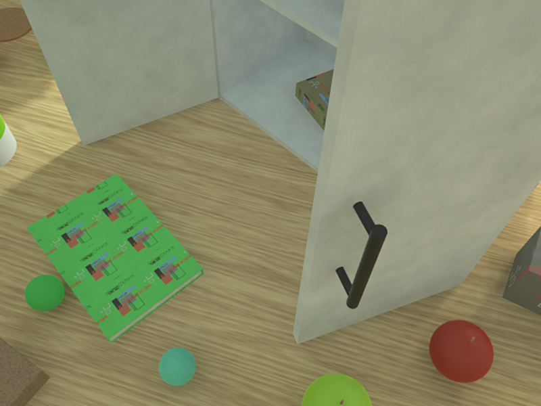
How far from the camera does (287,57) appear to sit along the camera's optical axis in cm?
85.8

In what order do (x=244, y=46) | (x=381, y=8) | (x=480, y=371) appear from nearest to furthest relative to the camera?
1. (x=381, y=8)
2. (x=480, y=371)
3. (x=244, y=46)

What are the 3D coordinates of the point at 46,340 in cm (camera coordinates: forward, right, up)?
(58.4, -26.0, -15.9)

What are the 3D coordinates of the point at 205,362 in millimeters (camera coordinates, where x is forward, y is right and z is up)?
(573, -73, -181)

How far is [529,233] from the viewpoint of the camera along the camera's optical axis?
67.8 cm

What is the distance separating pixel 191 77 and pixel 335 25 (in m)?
0.27

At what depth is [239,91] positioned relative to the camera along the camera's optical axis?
2.655 ft

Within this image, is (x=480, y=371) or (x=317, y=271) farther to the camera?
(x=480, y=371)

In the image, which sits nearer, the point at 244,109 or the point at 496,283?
the point at 496,283

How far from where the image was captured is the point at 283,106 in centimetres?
79.2

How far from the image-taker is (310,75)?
0.83 m

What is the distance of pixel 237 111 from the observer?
0.80 metres

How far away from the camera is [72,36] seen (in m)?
0.61

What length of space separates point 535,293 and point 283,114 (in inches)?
16.74

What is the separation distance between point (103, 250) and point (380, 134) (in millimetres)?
443

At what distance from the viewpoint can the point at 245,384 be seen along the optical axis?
0.56 meters

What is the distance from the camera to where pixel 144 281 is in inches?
24.10

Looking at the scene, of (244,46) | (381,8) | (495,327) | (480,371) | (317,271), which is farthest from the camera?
(244,46)

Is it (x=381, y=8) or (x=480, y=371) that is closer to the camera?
(x=381, y=8)

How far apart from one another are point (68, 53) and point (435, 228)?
0.48 metres

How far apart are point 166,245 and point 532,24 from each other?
1.585 feet

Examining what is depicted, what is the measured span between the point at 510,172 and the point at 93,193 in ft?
1.69

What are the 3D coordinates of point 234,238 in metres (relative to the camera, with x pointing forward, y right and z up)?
(0.666, -0.047, -0.047)
